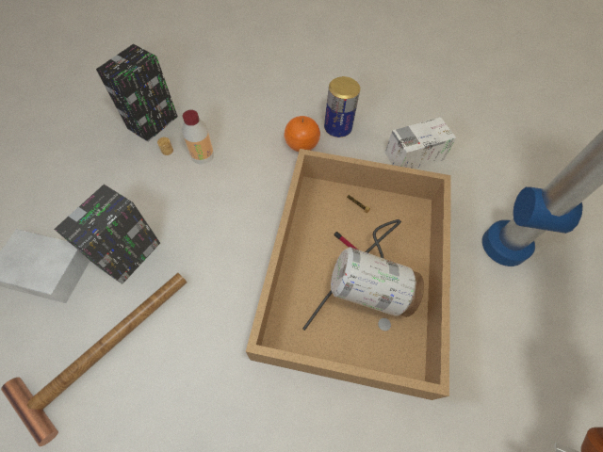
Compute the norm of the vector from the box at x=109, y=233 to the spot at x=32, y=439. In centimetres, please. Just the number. 32.4
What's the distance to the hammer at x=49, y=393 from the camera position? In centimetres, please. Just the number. 56.3
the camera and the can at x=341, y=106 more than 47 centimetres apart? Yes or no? Yes.
